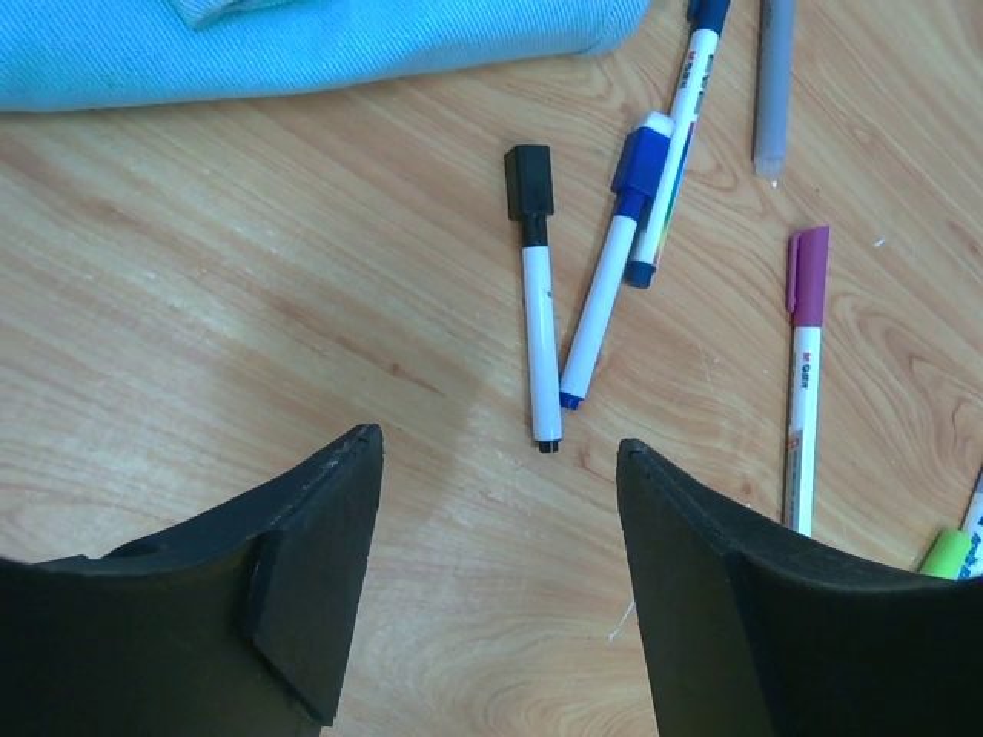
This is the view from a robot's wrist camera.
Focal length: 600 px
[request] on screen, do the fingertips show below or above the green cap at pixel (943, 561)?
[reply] above
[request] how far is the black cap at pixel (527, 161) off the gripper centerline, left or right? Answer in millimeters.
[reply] right 7
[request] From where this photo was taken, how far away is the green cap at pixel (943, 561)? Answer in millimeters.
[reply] 278
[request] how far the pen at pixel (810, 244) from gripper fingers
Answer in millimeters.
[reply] 174
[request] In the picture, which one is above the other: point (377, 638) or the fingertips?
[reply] the fingertips
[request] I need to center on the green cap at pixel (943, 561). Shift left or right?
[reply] right
